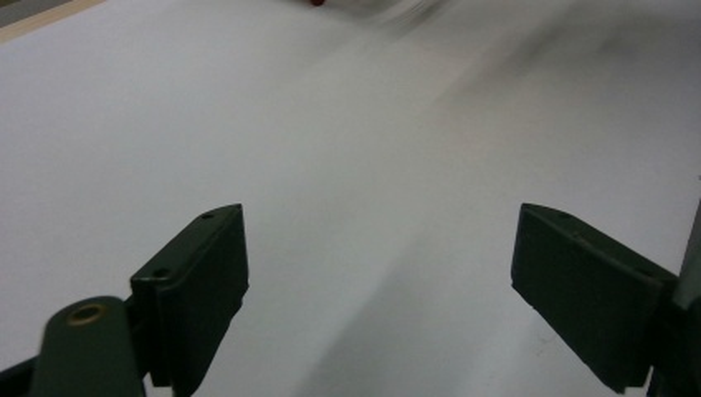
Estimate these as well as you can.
Has the spot at (569,291) got more than 4cm of space between it and the camera?
[a] No
[b] Yes

[b] Yes

Which is the more distant of the spot at (311,179) and the spot at (55,93)?
[a] the spot at (55,93)
[b] the spot at (311,179)

[a] the spot at (55,93)

How far into the scene is the spot at (481,331), counting from the camera?
[a] 15.3cm
[b] 47.9cm
[c] 27.1cm
[d] 84.8cm

[a] 15.3cm

Give me the range from the camera to the spot at (476,229).
[a] 18.5cm
[b] 4.5cm
[c] 37.7cm
[d] 9.1cm

[a] 18.5cm

Which is nearer to the camera, would you say: the spot at (336,128) or the spot at (328,308)?
[a] the spot at (328,308)
[b] the spot at (336,128)

[a] the spot at (328,308)

